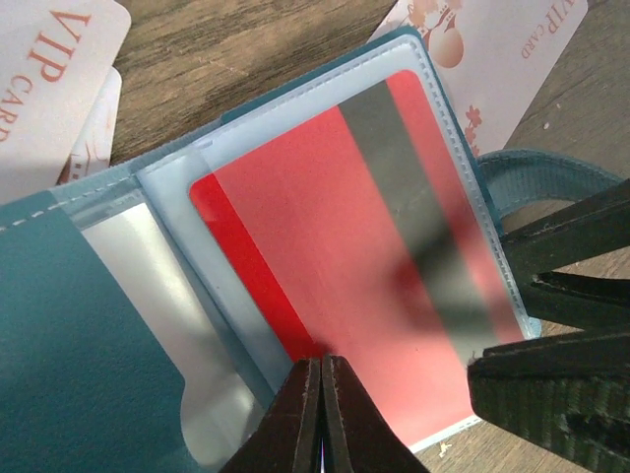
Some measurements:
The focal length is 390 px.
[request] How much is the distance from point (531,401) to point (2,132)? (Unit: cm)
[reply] As the crow flies, point (531,401) to point (2,132) is 10.9 cm.
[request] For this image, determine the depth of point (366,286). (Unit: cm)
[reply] Measured from the camera, point (366,286) is 9.1 cm away.
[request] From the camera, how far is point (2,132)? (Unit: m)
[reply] The camera is separated from point (2,132) by 0.074 m.
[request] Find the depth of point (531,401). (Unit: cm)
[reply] The estimated depth of point (531,401) from the camera is 6.5 cm.
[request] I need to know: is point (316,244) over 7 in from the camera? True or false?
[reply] False.
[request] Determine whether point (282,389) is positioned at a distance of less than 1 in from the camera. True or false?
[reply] False.
